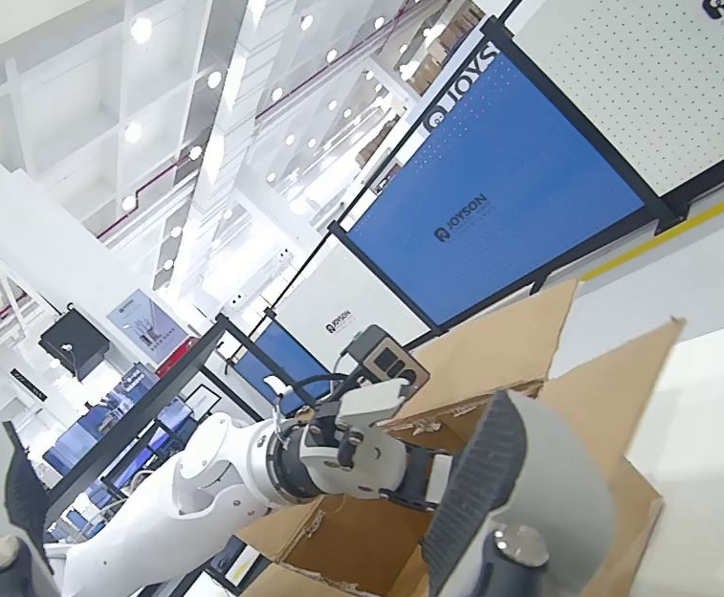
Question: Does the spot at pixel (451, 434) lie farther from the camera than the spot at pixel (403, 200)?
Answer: No

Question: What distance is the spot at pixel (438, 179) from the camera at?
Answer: Its depth is about 2.79 m.

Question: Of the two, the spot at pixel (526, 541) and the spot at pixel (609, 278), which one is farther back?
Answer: The spot at pixel (609, 278) is the more distant one.

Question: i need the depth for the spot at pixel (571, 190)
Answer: Approximately 2.48 m.

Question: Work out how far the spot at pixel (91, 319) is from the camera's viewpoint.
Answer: Approximately 3.98 m.

